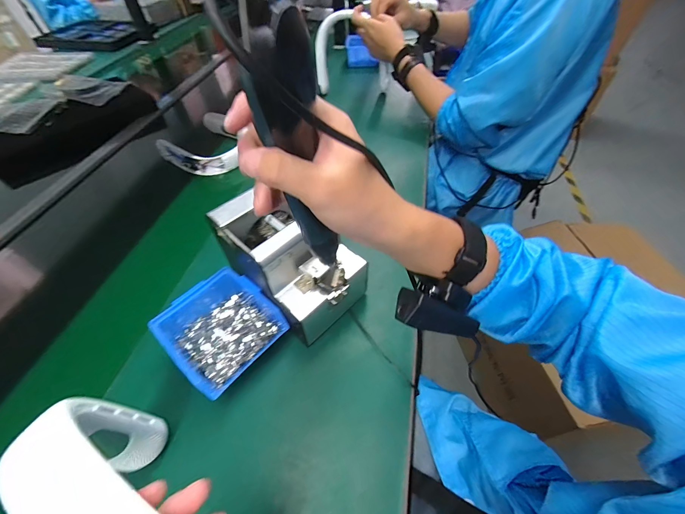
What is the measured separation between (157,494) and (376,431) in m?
0.25

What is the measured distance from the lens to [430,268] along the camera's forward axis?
251 mm

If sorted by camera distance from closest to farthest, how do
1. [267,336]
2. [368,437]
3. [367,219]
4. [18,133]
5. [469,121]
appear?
[367,219] < [368,437] < [267,336] < [469,121] < [18,133]

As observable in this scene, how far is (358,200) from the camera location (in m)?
0.20

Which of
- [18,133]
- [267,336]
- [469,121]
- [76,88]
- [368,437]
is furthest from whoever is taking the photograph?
[76,88]

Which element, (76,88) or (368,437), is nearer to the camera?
(368,437)

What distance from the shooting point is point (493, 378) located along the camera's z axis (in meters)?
0.94

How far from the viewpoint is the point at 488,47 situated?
2.068ft

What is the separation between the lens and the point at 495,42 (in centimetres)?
60.5

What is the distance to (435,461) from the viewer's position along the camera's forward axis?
476 mm

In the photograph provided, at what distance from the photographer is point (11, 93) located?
1.06 m

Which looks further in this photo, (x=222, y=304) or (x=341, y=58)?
(x=341, y=58)

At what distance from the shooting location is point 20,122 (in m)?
0.80

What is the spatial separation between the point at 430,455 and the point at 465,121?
2.250 ft

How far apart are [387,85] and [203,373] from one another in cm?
94.5

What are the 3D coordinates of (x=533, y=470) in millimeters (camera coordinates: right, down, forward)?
(254, 284, 398)

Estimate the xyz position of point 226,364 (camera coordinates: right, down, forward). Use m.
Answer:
(-0.153, 0.142, 0.395)

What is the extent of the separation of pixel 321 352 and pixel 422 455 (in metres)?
0.27

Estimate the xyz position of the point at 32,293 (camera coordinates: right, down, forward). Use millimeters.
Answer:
(-1269, 149, 1226)

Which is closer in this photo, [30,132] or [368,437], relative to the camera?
[368,437]

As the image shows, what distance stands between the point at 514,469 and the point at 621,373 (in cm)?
28.0

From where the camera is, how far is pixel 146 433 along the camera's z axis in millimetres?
308

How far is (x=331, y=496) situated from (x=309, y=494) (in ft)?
0.08
